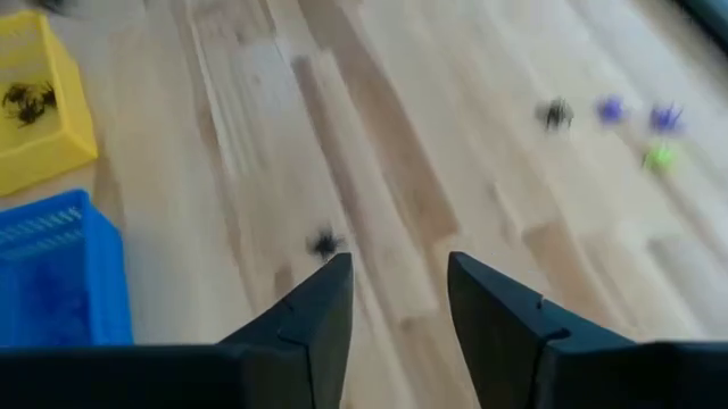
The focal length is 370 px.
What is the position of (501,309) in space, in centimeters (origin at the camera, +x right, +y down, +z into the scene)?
(2.5, 2.1, 7.2)

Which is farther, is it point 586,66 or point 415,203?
point 586,66

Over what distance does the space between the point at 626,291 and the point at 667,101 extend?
0.651 feet

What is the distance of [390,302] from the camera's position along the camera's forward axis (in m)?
0.290

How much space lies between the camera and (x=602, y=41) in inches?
15.02

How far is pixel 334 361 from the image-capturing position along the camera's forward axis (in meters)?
0.076

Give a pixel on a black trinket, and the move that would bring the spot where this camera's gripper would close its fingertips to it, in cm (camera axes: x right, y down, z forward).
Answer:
[327, 243], offset (-4.7, 1.4, 19.9)

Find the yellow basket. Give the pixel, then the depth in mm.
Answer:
[34, 114], 355 mm

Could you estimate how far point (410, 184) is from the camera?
32.7 centimetres

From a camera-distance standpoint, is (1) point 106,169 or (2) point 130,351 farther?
(1) point 106,169

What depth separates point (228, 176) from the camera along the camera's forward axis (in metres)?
0.333

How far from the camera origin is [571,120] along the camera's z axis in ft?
1.140

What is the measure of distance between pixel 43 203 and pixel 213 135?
0.452 feet

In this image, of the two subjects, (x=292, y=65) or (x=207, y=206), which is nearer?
(x=207, y=206)

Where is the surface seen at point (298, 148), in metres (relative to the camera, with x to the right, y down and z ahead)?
(-0.067, -0.052, 0.342)

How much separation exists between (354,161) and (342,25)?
0.544 feet

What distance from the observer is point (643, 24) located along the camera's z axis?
1.274ft

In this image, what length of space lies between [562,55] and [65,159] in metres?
0.479

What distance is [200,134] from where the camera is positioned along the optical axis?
0.349 meters
